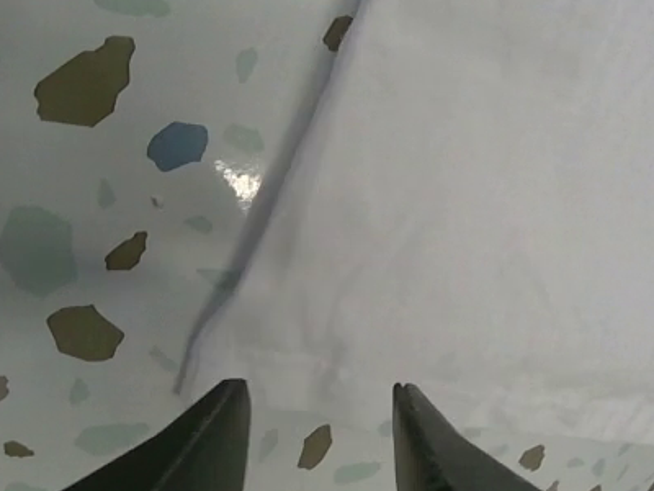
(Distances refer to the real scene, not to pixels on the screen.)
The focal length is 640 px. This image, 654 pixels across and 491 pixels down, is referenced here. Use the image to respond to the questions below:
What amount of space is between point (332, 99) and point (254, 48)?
0.086ft

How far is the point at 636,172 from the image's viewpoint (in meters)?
0.245

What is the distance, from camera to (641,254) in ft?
0.883

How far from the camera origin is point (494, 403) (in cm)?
26.8

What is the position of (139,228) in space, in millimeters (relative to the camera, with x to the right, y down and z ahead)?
(-49, -4, 169)

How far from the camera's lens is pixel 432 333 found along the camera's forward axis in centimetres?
23.3

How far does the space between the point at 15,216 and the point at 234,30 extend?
6.9 cm

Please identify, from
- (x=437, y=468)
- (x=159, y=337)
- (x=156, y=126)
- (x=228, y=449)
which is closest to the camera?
(x=437, y=468)

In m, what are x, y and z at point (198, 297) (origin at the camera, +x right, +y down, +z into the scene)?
(-0.037, 0.015, 0.186)

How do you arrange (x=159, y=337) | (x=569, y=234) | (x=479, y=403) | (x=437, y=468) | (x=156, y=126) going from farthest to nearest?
1. (x=479, y=403)
2. (x=569, y=234)
3. (x=159, y=337)
4. (x=156, y=126)
5. (x=437, y=468)

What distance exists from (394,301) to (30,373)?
0.114 meters

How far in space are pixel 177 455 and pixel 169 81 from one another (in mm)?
96

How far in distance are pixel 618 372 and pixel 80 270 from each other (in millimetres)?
252

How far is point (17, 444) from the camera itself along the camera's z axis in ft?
0.590

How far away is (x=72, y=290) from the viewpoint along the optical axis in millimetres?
169

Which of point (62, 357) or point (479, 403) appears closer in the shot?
point (62, 357)

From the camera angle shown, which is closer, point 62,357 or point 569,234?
point 62,357

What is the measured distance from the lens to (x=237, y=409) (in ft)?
0.411

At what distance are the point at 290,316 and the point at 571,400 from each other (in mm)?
165

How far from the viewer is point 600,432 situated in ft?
1.044

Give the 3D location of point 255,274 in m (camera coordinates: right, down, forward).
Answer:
(-0.021, 0.009, 0.191)

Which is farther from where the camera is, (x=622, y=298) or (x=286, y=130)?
(x=622, y=298)

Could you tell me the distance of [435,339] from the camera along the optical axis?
236 millimetres
